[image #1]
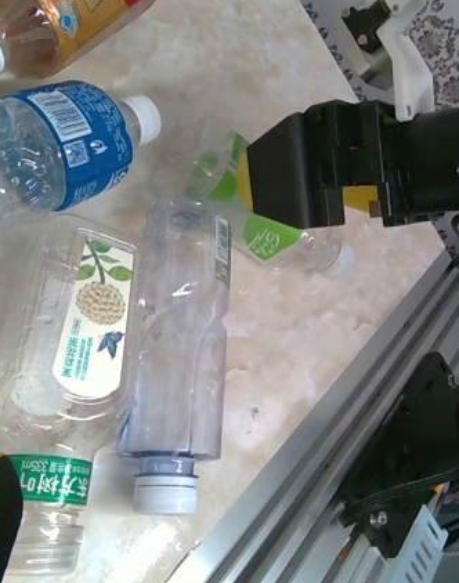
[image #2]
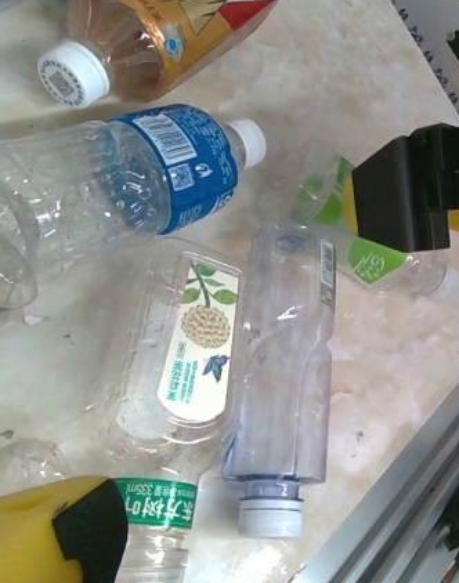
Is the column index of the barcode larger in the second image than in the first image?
Yes.
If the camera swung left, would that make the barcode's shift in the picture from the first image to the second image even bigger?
Yes.
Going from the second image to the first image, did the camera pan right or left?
Right.
